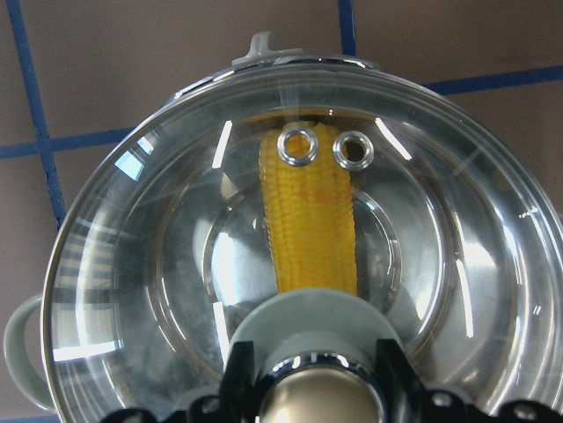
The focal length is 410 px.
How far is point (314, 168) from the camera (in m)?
0.21
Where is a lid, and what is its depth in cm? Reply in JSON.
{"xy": [288, 174], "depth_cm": 21.6}
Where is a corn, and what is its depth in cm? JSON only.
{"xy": [308, 200], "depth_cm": 21.6}
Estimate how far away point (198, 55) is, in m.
0.29
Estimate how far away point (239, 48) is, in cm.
29.3
